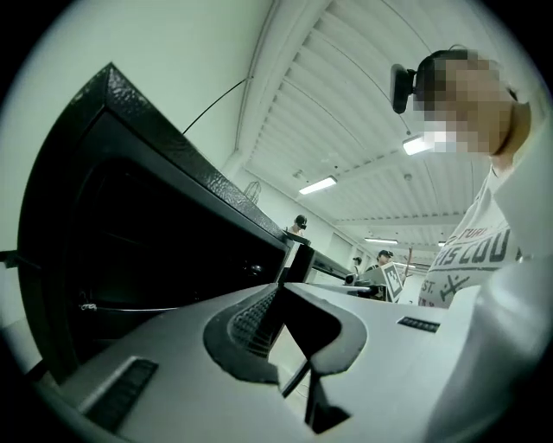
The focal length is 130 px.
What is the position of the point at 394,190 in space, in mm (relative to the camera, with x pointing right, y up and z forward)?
(2304, 585, 2038)

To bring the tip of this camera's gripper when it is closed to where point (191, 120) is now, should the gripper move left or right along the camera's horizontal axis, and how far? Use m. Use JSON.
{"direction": "left", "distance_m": 0.748}

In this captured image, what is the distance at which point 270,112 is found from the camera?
183.6 cm

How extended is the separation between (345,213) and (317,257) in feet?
13.60

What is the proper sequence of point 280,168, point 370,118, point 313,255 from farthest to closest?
point 280,168
point 370,118
point 313,255

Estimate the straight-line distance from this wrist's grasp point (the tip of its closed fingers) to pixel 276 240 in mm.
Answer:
127

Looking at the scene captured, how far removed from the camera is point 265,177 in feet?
12.69

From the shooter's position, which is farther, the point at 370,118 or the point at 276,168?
the point at 276,168

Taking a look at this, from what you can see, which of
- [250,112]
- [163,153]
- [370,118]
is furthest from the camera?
[250,112]

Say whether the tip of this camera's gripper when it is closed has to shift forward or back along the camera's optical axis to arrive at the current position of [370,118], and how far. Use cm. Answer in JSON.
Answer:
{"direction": "forward", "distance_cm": 107.8}

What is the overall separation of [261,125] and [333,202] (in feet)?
9.03

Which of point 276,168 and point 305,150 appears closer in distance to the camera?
point 305,150

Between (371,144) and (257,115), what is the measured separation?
181.2 cm

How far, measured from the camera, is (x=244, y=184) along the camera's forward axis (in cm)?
364.4

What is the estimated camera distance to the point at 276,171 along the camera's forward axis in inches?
142.49

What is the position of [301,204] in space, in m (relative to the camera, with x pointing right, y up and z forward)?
(0.791, 0.536, 4.380)

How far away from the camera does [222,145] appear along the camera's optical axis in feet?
6.08

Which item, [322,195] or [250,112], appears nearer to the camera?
[250,112]

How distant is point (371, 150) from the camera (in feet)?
5.32

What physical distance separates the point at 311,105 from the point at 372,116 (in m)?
0.83

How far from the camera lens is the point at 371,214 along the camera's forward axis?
315.9cm

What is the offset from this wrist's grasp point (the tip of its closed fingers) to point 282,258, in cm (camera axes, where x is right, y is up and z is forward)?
(0.4, -3.4, 18.2)

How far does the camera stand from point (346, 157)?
2014 millimetres

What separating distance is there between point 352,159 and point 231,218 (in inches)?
99.40

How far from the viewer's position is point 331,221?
4.62 metres

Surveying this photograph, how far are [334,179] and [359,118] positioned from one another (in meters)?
1.09

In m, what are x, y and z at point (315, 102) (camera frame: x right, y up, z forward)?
(0.510, 1.590, 1.364)
